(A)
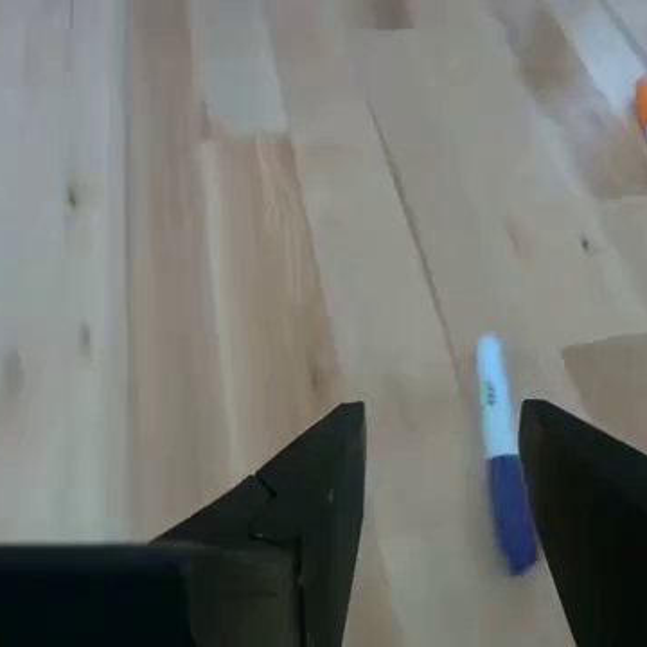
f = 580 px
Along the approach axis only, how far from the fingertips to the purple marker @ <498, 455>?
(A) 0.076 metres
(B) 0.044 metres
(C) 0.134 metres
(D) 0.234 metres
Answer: (A) 0.076 metres
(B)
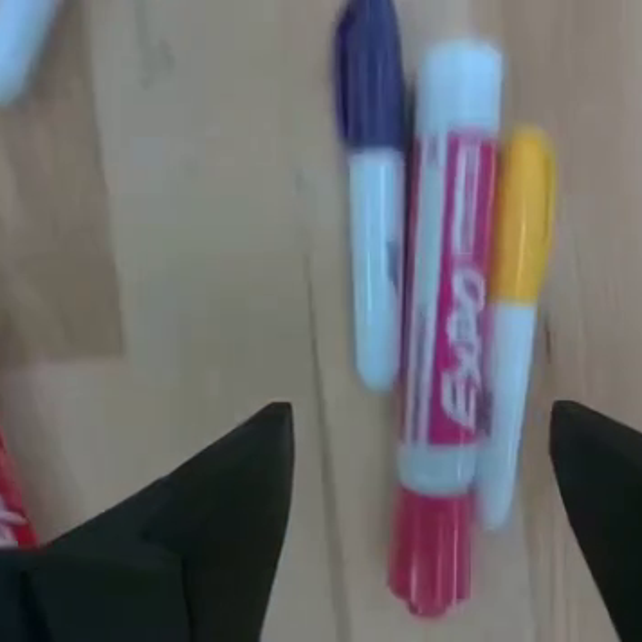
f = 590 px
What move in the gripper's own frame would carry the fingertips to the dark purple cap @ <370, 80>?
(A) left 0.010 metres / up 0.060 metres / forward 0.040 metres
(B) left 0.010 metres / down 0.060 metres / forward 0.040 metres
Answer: (A) left 0.010 metres / up 0.060 metres / forward 0.040 metres
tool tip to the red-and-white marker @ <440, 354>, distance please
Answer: 0.017 metres
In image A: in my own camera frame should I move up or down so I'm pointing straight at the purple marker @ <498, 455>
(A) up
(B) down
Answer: (B) down
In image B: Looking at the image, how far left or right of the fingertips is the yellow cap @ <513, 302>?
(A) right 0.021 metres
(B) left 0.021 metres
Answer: (A) right 0.021 metres
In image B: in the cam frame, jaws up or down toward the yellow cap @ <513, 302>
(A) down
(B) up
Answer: (B) up
